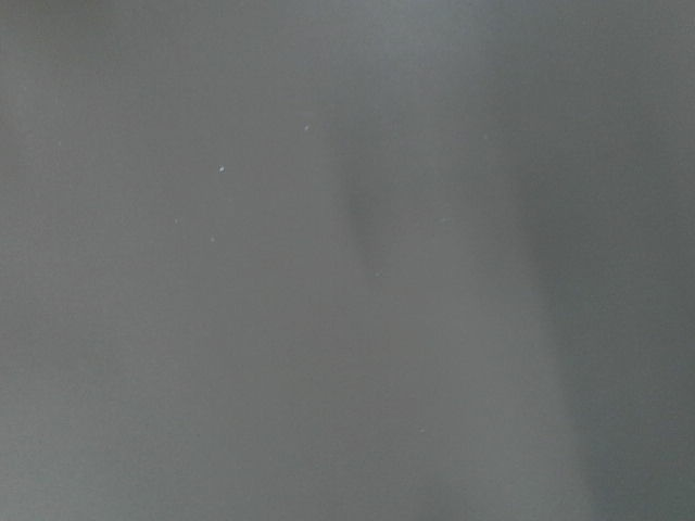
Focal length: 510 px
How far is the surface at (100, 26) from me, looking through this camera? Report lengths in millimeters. I'd estimate 269 mm.
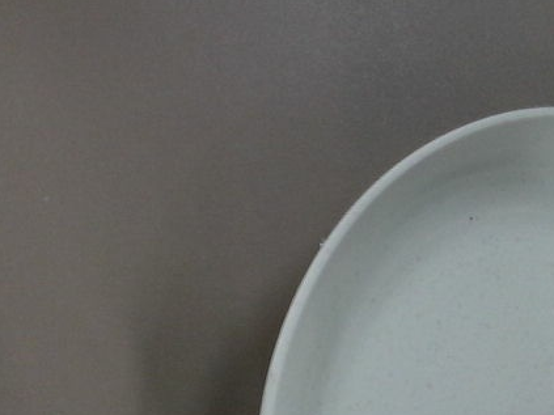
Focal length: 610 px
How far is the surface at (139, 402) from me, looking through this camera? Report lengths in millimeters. I'd estimate 163 mm.
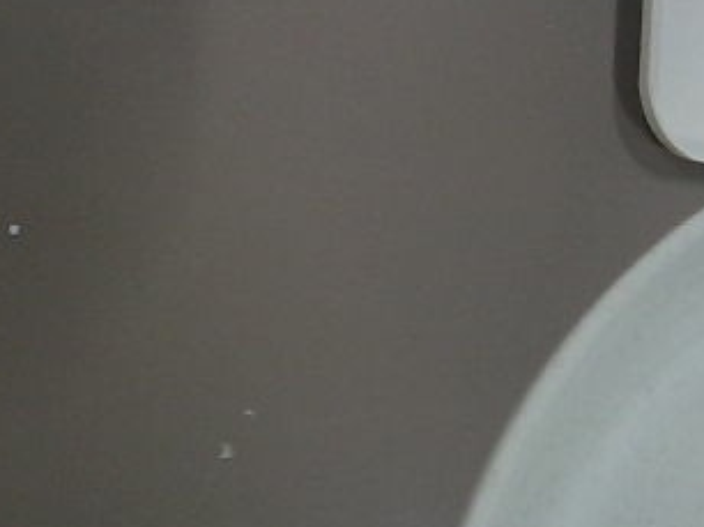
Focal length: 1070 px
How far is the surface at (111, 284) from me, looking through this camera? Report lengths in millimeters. I'd estimate 366 mm.
